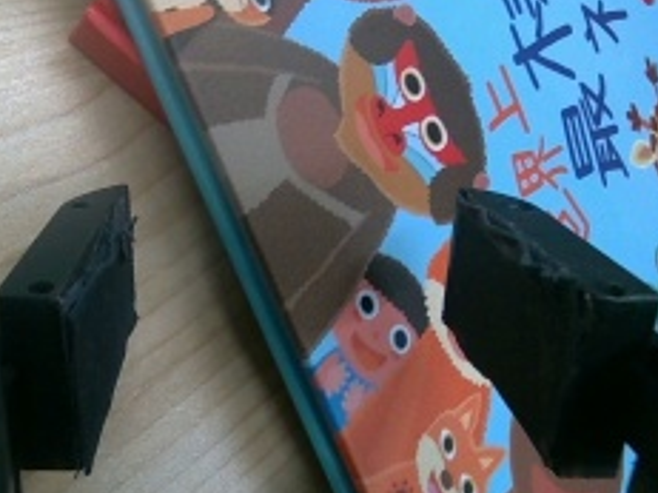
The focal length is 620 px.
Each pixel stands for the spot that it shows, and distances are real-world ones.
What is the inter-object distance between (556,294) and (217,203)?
52 millimetres

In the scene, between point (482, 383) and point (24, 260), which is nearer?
point (24, 260)

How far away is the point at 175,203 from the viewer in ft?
0.370

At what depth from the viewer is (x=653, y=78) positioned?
20.0 centimetres

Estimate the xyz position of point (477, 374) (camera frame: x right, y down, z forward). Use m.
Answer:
(0.028, 0.025, 0.128)

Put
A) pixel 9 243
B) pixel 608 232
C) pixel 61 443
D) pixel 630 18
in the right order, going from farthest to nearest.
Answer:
pixel 630 18 → pixel 608 232 → pixel 9 243 → pixel 61 443

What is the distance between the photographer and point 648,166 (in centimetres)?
18.8

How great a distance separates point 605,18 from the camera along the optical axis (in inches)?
7.35

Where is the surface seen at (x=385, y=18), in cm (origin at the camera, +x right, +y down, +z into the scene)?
(1.1, -4.6, 12.6)

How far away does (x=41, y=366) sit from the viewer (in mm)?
64

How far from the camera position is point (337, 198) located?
11.1 cm

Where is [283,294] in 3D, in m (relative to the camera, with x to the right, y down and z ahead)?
(-0.008, 0.008, 0.100)

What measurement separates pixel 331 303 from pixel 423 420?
0.095 feet

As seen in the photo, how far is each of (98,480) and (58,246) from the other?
0.046 m

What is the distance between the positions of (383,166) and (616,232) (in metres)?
0.083

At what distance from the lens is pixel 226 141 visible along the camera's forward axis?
0.097 metres

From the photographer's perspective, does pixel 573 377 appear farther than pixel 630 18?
No

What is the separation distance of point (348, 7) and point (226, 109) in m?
0.038

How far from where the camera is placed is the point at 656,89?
0.658 feet

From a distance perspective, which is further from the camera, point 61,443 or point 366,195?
point 366,195

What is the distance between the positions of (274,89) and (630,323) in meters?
0.063

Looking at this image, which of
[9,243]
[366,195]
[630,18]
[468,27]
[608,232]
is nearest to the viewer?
[9,243]

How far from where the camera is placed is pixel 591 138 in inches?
6.73
